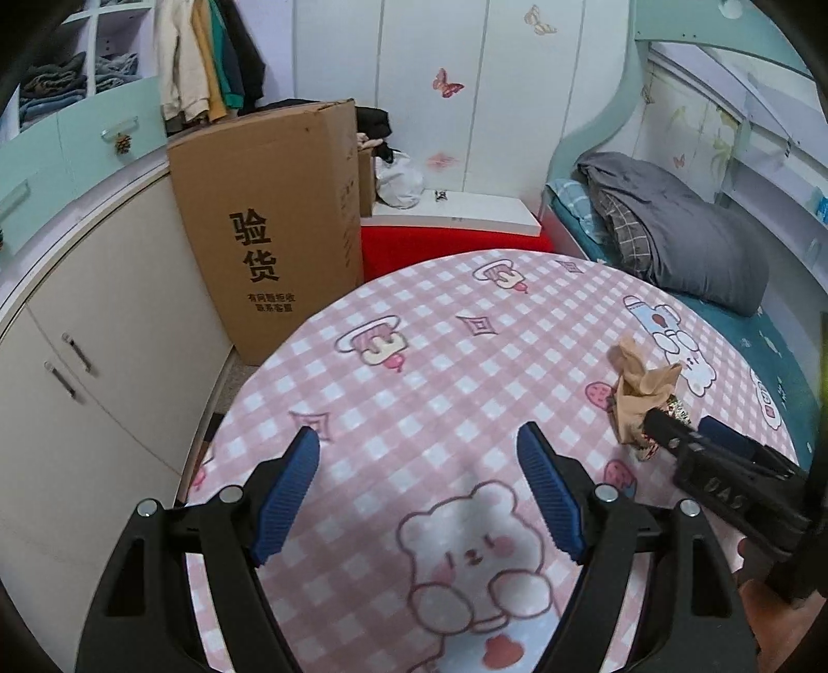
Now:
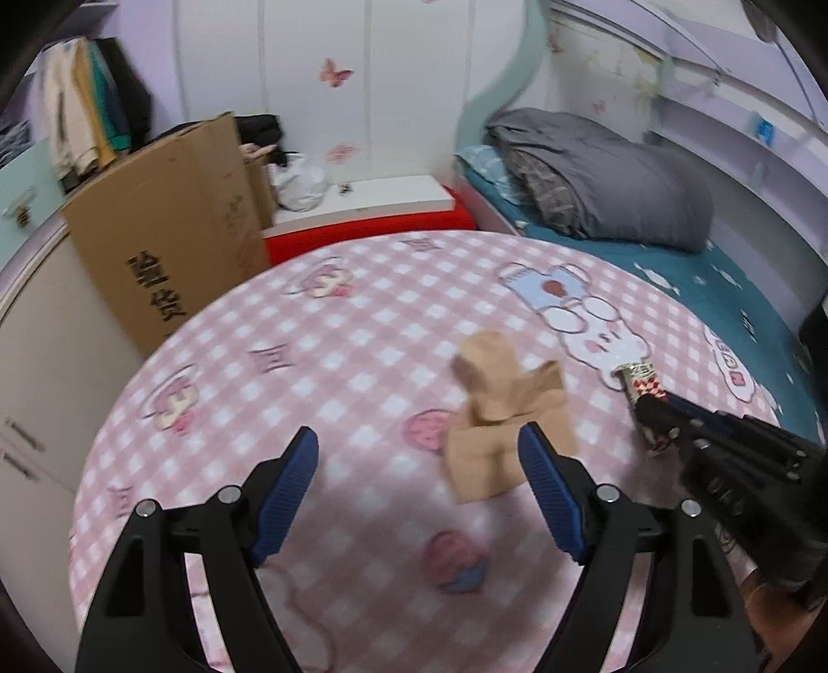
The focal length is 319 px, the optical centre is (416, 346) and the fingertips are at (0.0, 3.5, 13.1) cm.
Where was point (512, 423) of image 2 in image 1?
[649, 399]
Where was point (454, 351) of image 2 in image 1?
[607, 347]
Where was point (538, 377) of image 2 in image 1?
[668, 371]
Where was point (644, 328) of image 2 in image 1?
[713, 360]
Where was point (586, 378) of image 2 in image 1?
[681, 383]
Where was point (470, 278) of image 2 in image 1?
[607, 300]
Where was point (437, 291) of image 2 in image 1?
[588, 304]
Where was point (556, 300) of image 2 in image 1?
[661, 329]
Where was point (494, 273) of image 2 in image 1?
[622, 300]
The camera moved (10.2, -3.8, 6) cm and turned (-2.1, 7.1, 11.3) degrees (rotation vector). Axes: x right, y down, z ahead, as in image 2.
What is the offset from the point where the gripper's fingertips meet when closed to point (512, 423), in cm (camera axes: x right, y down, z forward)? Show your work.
In image 1: (649, 399)
Lens distortion: too large to triangulate
Depth ≈ 14.4 cm
Right of the camera ≈ 4.6 cm
Down from the camera ≈ 3.7 cm
From the fingertips = (right, down, depth) - fingertips = (4.6, 3.7, 14.4) - (0.0, 3.5, 13.1) = (4.6, 0.2, 1.3) cm
Between the fingers? maybe
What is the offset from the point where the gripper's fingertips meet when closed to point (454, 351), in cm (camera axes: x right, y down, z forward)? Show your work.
In image 1: (607, 347)
Lens distortion: too large to triangulate
Depth ≈ 18.8 cm
Right of the camera = (x - centre x) * depth / focal length = (454 - 416) * 18.8 / 319 = 2.2 cm
Down from the camera = (y - centre y) * depth / focal length = (351 - 346) * 18.8 / 319 = 0.3 cm
From the fingertips = (right, down, depth) - fingertips = (2.2, 0.3, 18.8) - (0.0, 3.5, 13.1) = (2.2, -3.2, 5.7) cm
Between the fingers? no
